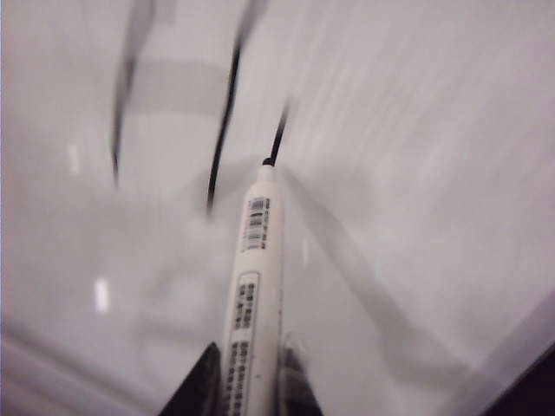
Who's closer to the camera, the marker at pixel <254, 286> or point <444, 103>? the marker at pixel <254, 286>
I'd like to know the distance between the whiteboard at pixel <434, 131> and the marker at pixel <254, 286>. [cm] ~9.4cm
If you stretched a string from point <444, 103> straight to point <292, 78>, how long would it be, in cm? ~5.8cm
